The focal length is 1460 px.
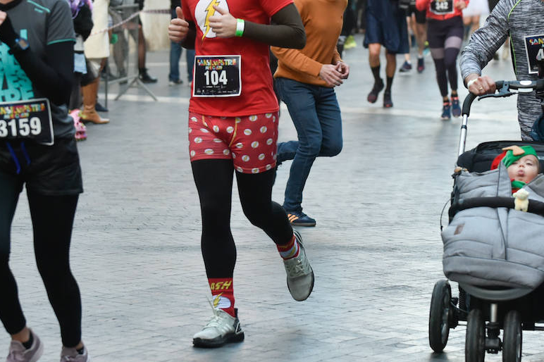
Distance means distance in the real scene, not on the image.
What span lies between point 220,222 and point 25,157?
125 cm

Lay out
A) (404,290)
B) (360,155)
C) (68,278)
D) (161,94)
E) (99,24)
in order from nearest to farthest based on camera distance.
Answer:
(68,278) < (404,290) < (360,155) < (99,24) < (161,94)

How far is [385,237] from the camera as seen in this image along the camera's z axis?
8.60 m

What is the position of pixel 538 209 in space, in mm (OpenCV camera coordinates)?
(1008, 108, 5555)

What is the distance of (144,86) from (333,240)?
8.95 metres

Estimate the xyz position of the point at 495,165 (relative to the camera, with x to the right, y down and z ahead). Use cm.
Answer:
(92, -7, 599)

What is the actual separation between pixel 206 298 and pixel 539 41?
2.01 m

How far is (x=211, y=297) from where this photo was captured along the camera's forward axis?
6691 mm

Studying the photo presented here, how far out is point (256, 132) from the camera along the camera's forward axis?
6199 mm

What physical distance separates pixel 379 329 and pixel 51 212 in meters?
1.78

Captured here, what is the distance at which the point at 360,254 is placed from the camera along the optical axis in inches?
319

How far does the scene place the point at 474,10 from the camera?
21204 mm

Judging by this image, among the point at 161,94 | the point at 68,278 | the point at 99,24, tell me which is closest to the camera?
the point at 68,278

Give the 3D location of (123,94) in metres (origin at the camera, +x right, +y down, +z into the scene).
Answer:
(-1.79, -1.04, 17.63)

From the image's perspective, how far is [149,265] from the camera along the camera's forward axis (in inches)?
306

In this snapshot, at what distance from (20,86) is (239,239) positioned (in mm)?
3613

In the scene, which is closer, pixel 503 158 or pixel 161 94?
pixel 503 158

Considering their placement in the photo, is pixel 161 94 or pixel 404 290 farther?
pixel 161 94

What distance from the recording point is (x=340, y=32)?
9179 millimetres

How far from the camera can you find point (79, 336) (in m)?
5.44

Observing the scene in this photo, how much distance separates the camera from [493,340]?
5588 millimetres

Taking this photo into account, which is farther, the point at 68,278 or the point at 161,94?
the point at 161,94

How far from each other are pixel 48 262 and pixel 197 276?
2.23 meters
